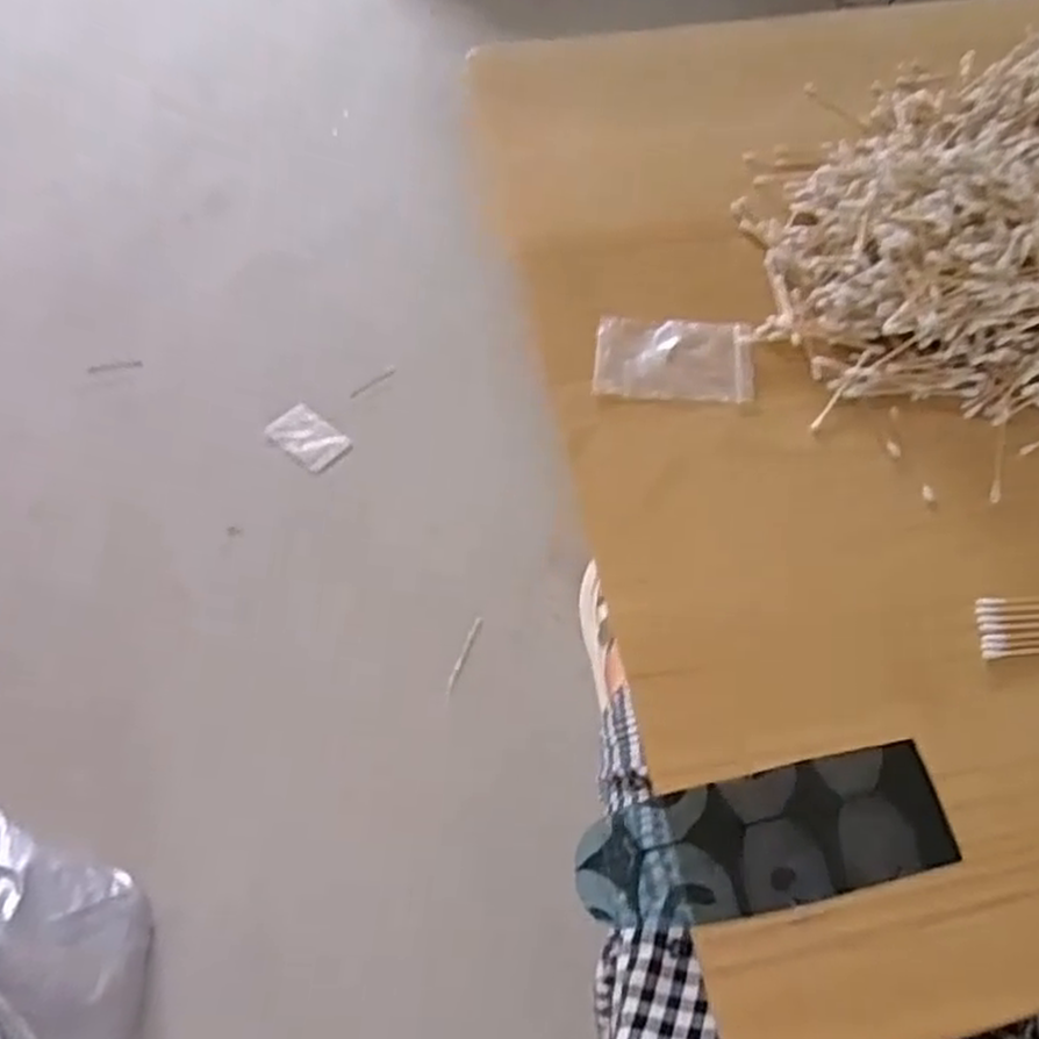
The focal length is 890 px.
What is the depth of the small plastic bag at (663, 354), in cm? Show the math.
Edge pixels: (594, 357), (753, 366)
Actual size ≈ 10.3 cm
Size in pixels = √((753 - 594)² + (366 - 357)²) = 159 px
Distance = focal length · actual size / size in pixels = 890 · 10.3 / 159 = 57.7 cm
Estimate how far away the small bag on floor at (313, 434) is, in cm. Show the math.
Edge pixels: (277, 417), (337, 461)
Actual size ≈ 10.0 cm
Size in pixels = √((337 - 277)² + (461 - 417)²) = 74 px
Distance = focal length · actual size / size in pixels = 890 · 10.0 / 74 = 120.3 cm
